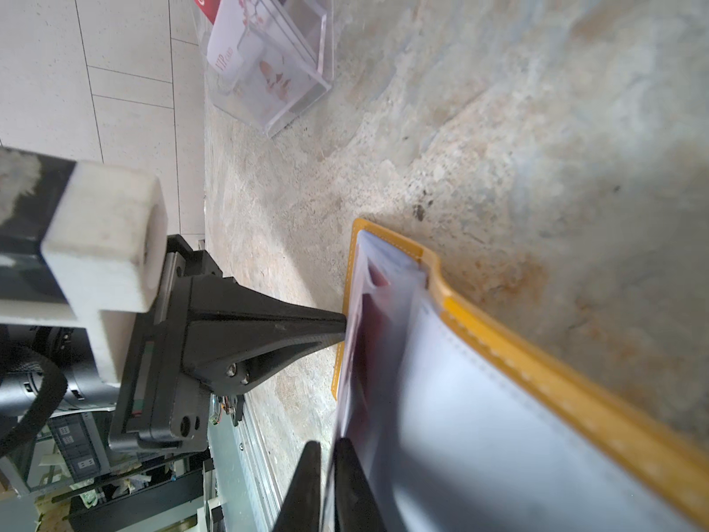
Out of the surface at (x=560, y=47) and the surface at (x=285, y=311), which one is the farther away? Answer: Farther: the surface at (x=285, y=311)
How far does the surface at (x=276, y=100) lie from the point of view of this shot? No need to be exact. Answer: 20 cm, roughly.
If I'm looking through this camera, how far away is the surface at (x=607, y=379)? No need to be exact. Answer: 8 cm from the camera.
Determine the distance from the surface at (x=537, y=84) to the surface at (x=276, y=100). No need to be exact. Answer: Around 16 cm, point to point.
